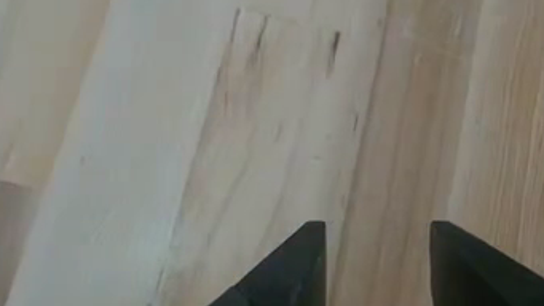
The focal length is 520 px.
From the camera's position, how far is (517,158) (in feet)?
0.563

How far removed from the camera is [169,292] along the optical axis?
0.169m

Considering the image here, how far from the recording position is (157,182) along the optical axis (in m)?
0.177

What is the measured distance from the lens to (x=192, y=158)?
178 millimetres

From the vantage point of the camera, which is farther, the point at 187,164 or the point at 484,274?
the point at 187,164

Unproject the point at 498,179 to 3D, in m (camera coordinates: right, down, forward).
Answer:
(0.078, 0.009, 0.170)

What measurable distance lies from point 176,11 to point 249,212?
0.253ft

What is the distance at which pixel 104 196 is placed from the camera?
177mm

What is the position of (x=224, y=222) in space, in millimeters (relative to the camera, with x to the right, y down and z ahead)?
(-15, 23, 173)

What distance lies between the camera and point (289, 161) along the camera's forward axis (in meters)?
0.176

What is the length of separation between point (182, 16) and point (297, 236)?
11.9 centimetres

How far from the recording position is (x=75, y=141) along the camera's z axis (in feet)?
0.597

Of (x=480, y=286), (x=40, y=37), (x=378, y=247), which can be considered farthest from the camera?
(x=40, y=37)

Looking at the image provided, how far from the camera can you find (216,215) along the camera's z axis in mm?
174

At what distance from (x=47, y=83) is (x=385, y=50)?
0.386 feet

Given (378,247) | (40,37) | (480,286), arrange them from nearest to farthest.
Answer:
(480,286) < (378,247) < (40,37)

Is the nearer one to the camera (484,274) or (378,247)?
(484,274)

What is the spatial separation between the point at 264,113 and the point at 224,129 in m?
0.015

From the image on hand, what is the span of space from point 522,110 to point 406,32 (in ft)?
0.166

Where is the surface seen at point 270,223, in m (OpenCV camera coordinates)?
(0.000, 0.023, 0.172)

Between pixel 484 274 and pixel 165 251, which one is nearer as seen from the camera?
pixel 484 274

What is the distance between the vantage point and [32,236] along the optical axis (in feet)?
0.576

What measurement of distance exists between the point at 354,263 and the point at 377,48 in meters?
0.076
